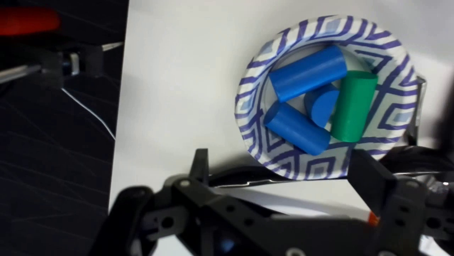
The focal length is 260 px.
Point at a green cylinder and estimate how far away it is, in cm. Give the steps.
Position in the image: (355, 106)
Opposite edges: (343, 140), (362, 71)
Size in pixels = √((362 - 343)² + (140 - 71)²) = 72 px
Actual size ≈ 6.5 cm
Depth = focal length · actual size / size in pixels = 260 · 6.5 / 72 = 23.5 cm
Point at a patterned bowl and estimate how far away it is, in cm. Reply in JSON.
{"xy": [397, 115], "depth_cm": 22.9}
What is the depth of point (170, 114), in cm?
27.2
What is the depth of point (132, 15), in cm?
23.2
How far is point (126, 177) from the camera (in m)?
0.313
